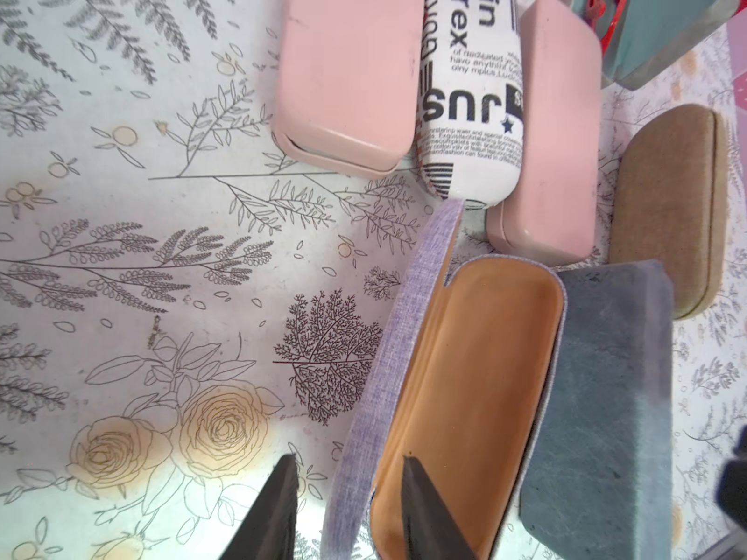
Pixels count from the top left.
### Is the tan case at (668,209) less than 0.5 meters away from the gripper tips or not?
Yes

### What two moves in the plane perpendicular to the gripper's axis would put the TCP in line with the white printed case at (474,106) (metres)?
Right 0.062 meters; up 0.094 meters

### The white printed case at (474,106): how far in front of the fingers, along the direction the hand points (metres)?
0.129 meters

